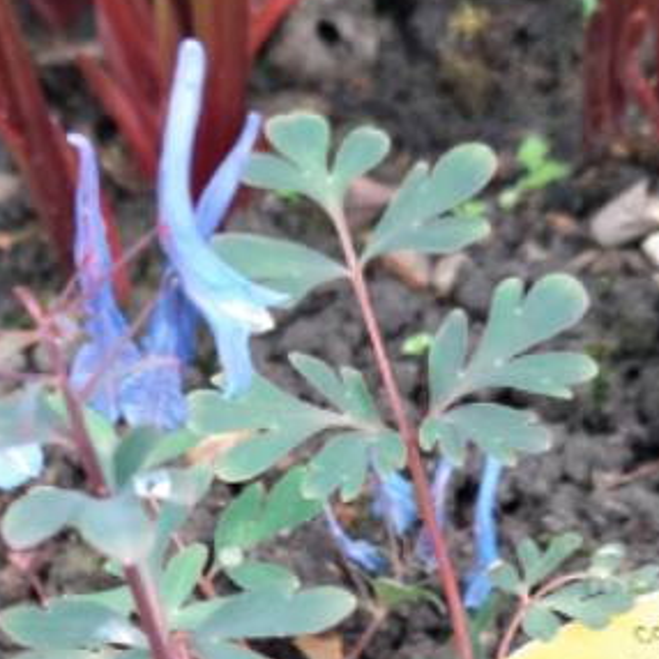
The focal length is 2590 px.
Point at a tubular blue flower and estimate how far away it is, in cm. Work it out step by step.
Location: (194, 236)
Opposite edges: (180, 47), (240, 388)
Size in the image = √((240 - 180)² + (388 - 47)²) = 346 px
Actual size ≈ 3.9 cm
Distance from the camera = focal length × actual size / size in the image = 2590 × 3.9 / 346 = 29.2 cm
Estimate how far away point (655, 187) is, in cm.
41.5
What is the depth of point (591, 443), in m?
0.388
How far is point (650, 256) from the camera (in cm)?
40.5
